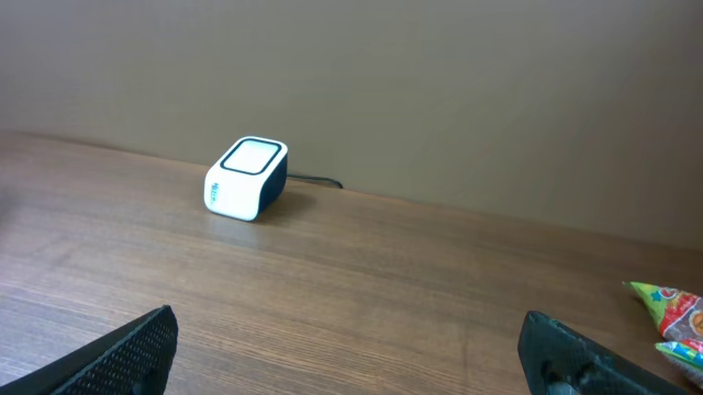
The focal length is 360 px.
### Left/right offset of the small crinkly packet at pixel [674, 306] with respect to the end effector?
right 33.6 centimetres

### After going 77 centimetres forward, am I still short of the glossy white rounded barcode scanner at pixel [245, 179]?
no

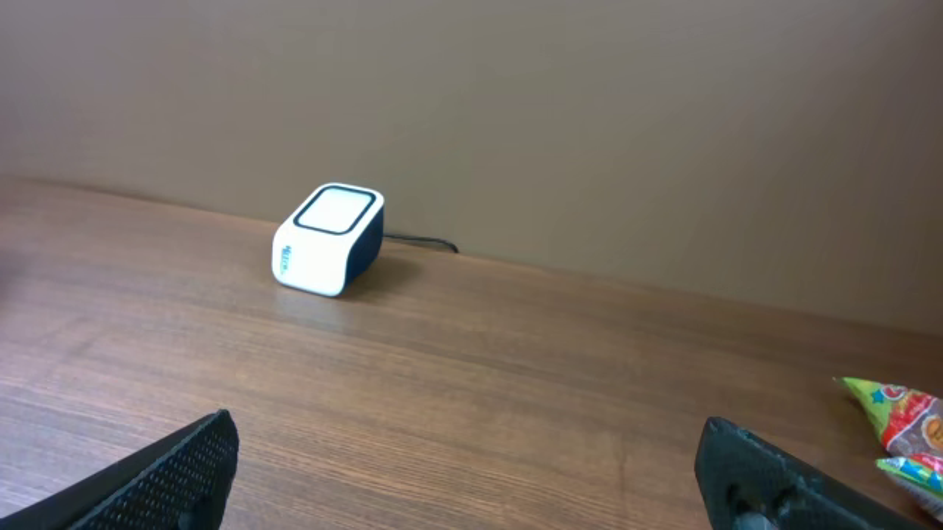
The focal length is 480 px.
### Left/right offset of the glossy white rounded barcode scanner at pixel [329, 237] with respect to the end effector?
left 14.6 centimetres

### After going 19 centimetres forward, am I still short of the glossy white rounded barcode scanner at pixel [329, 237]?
yes

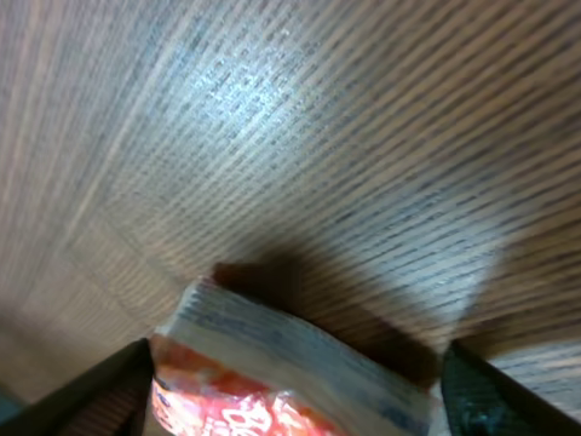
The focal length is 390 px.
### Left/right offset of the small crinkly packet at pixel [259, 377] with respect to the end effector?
left 0.8 centimetres

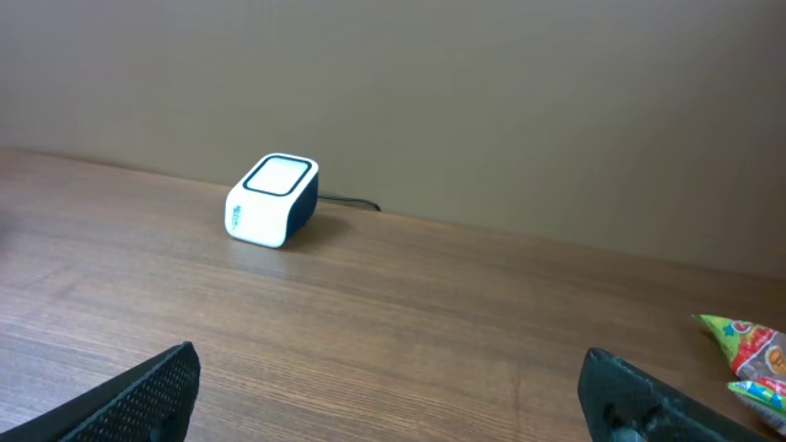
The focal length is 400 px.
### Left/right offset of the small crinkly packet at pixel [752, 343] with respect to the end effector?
right 33.5 centimetres

